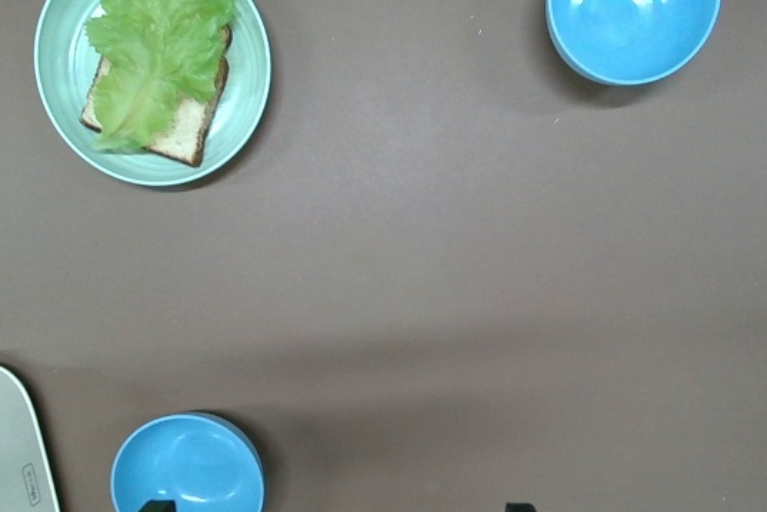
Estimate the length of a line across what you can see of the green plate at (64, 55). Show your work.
Physical size: about 20.2 cm
Opposite edges: (36, 70), (270, 70)
Apparent size = 270 - 36 = 234 px
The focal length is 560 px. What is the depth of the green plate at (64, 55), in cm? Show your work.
Depth = focal length * physical size / apparent size = 560 * 20.2 / 234 = 48.3 cm
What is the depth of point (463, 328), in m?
0.518
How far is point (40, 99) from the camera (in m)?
0.496
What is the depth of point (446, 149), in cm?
49.6
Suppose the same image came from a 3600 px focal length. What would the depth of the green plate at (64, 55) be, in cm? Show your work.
Depth = focal length * physical size / apparent size = 3600 * 20.2 / 234 = 310.8 cm
